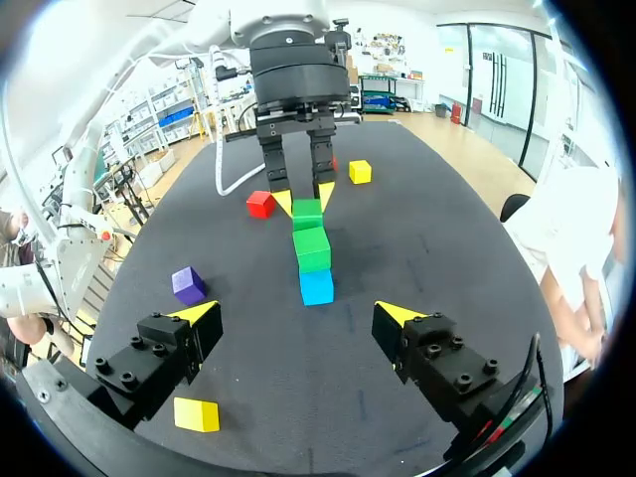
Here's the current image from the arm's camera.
closest to cam between the green cube at x=312, y=245 and the red cube at x=261, y=203? Answer in JSON.
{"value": "green cube"}

I'm curious how long the green cube at x=312, y=245 is. Use mm. No need to be exact. Answer in JSON.
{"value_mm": 40}

For a 59 mm opening, is the green cube at x=312, y=245 narrow enough? Answer in JSON.
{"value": true}

Camera-wise, the yellow cube at x=359, y=168 or the purple cube at x=189, y=287, which is closer? Answer in JSON.
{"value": "purple cube"}

